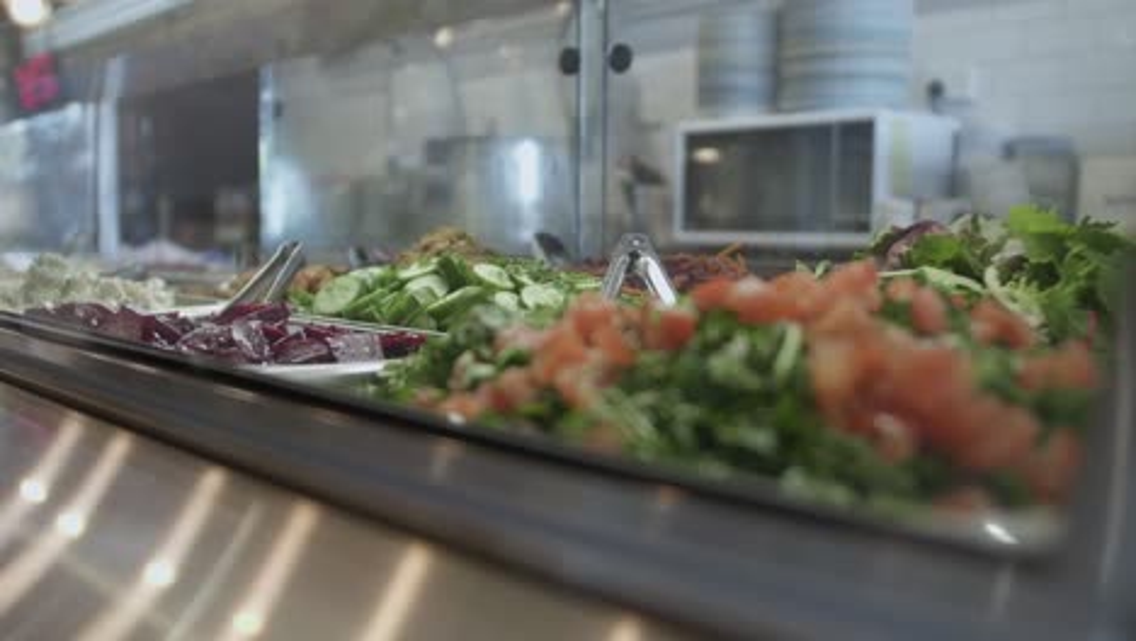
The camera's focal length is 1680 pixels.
the microwave oven at <809, 176>–the chopped tomato and parsley salad at <790, 387> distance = 189 cm.
lens-to-microwave oven at <809, 176> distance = 275 cm.
depth of the chopped tomato and parsley salad at <790, 387> = 90 cm.
the spot at <455, 78> distance from viewpoint = 311 cm.
